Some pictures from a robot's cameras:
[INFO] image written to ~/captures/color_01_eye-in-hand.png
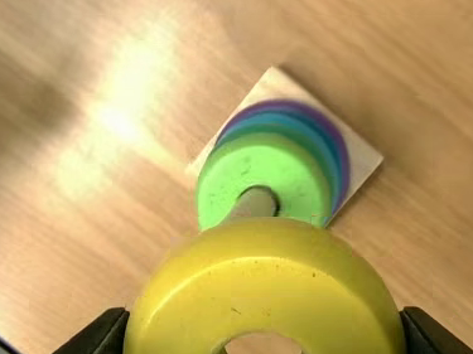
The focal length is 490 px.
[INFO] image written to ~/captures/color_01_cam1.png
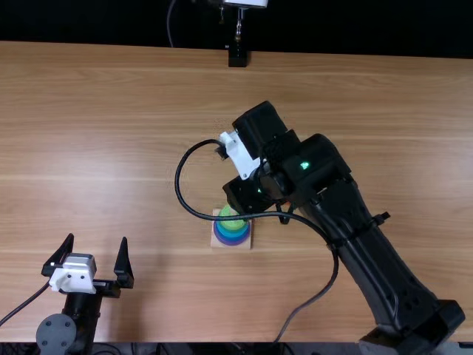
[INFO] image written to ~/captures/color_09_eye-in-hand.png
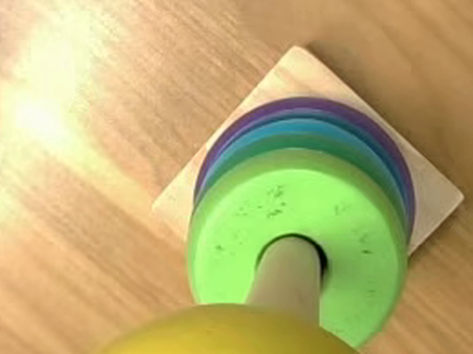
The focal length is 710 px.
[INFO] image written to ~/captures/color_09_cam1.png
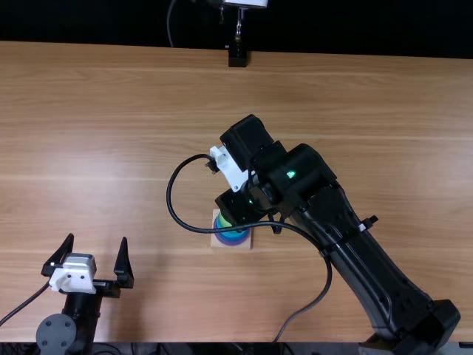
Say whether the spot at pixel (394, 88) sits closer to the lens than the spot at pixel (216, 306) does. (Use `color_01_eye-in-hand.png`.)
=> No.
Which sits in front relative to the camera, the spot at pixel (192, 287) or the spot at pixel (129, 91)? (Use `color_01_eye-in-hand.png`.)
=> spot at pixel (192, 287)
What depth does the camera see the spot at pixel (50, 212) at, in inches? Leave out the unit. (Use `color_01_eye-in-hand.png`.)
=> 13.3
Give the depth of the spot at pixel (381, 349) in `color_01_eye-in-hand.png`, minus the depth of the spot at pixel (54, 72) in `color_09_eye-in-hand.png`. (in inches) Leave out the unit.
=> -8.5
